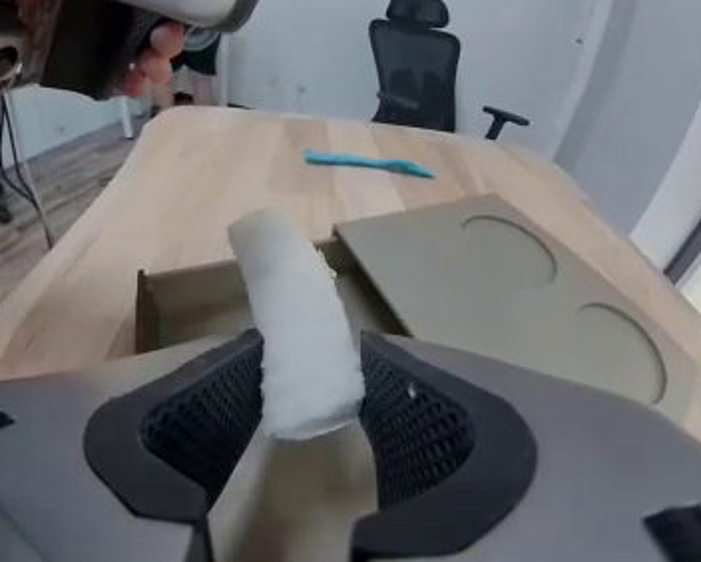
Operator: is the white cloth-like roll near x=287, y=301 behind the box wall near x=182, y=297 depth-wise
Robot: no
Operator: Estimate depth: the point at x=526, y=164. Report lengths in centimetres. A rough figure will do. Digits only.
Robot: 51
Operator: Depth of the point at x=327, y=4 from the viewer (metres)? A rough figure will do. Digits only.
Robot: 1.40
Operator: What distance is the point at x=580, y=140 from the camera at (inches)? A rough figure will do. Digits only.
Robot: 50
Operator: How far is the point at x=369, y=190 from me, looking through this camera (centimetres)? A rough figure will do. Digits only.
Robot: 34
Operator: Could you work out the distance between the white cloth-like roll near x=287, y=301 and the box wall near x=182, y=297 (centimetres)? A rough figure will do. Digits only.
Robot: 11
